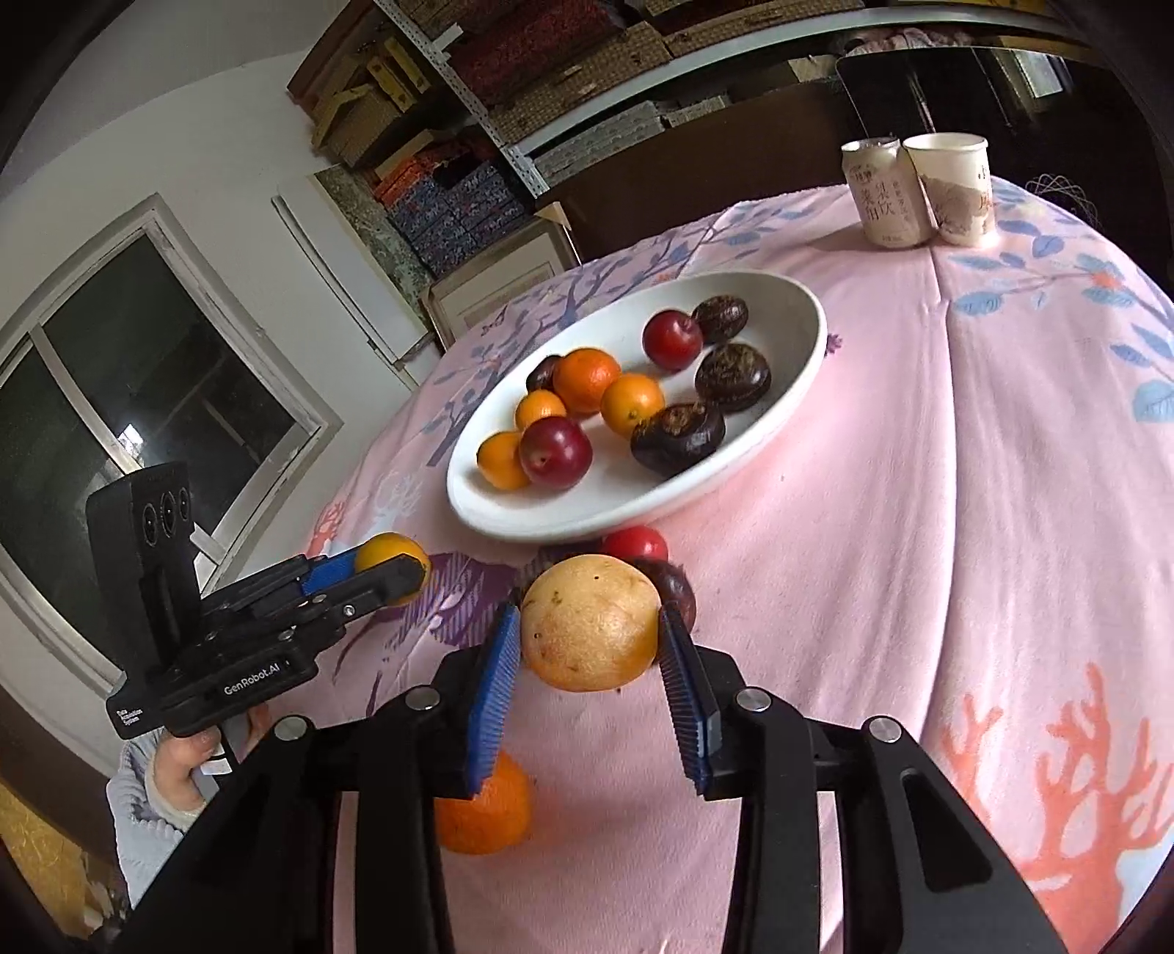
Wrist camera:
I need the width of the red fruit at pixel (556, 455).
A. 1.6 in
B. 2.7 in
A.
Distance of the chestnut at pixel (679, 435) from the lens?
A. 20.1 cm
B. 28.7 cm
A.
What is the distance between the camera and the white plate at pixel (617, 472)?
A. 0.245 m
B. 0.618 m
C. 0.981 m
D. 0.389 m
A.
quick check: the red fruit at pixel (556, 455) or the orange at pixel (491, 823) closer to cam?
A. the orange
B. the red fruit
A.
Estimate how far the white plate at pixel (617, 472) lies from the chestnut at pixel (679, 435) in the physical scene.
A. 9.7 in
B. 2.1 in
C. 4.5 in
B.
